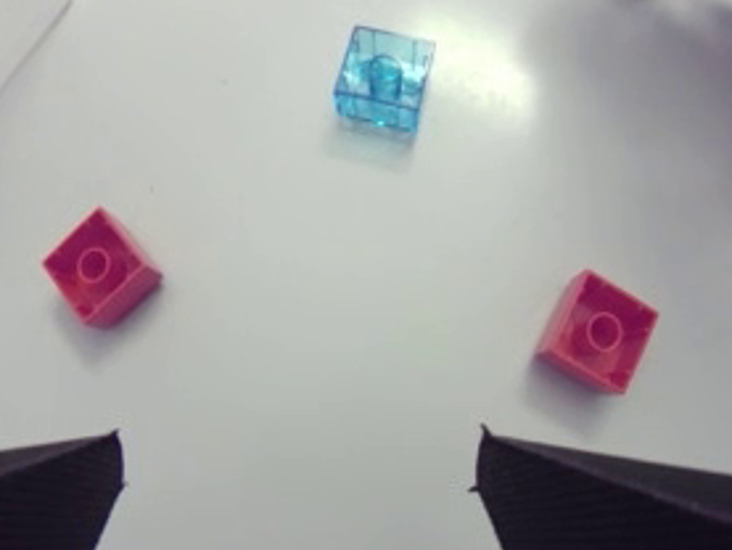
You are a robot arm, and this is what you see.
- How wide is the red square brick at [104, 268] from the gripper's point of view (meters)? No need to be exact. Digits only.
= 0.04
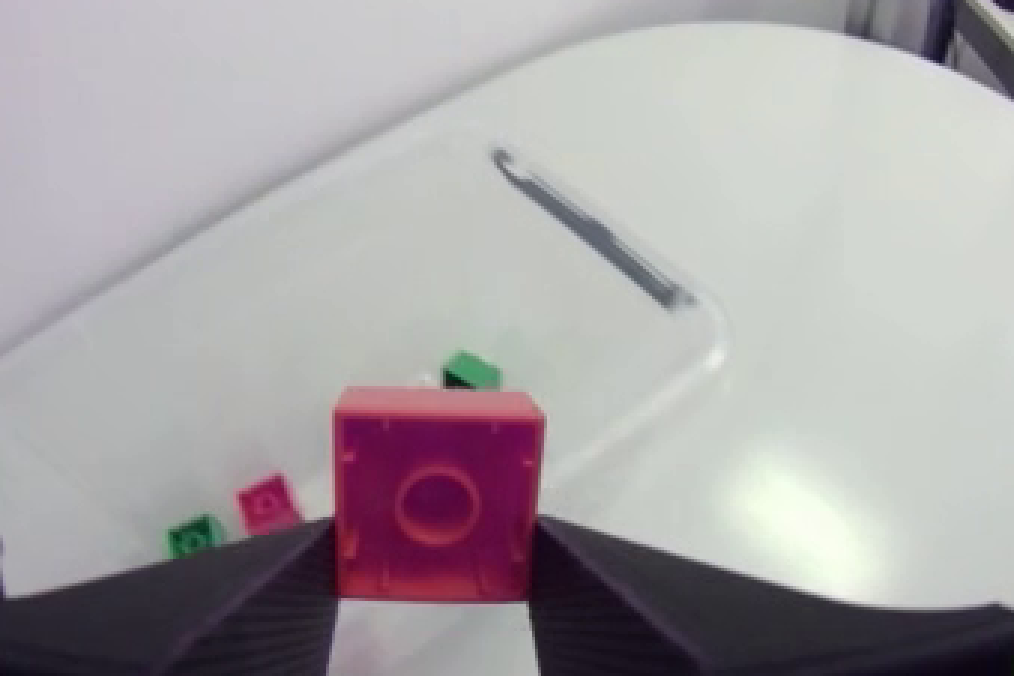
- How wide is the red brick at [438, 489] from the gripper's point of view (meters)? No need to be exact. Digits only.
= 0.03
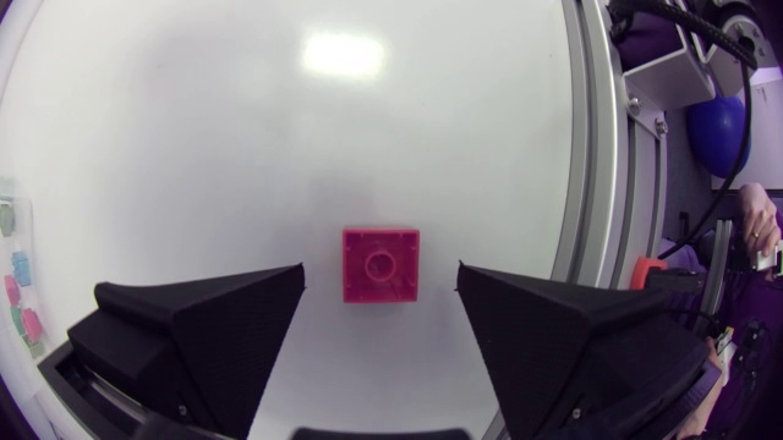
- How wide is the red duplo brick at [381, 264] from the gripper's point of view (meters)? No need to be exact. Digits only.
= 0.03
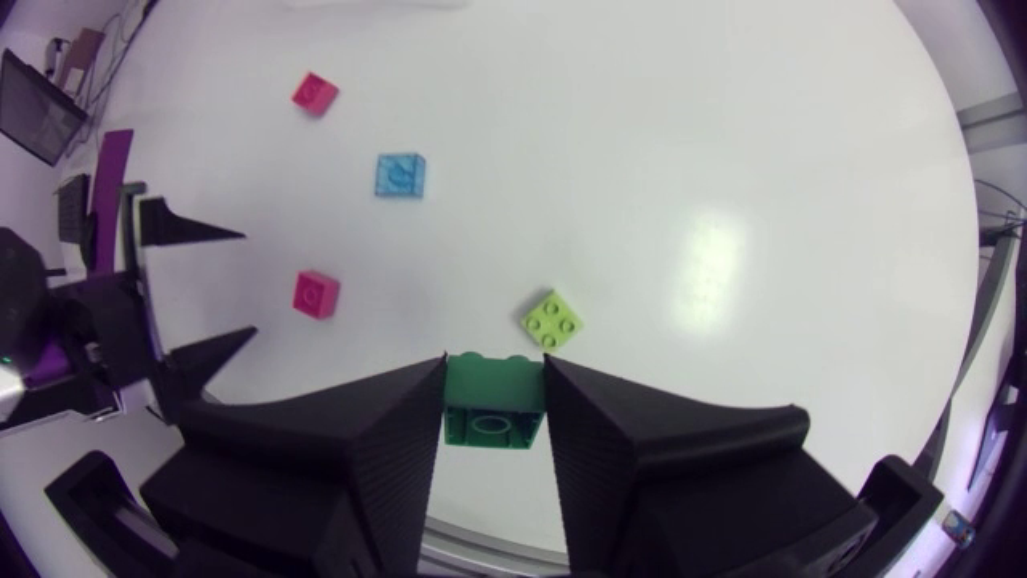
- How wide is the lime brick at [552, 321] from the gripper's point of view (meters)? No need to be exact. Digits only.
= 0.03
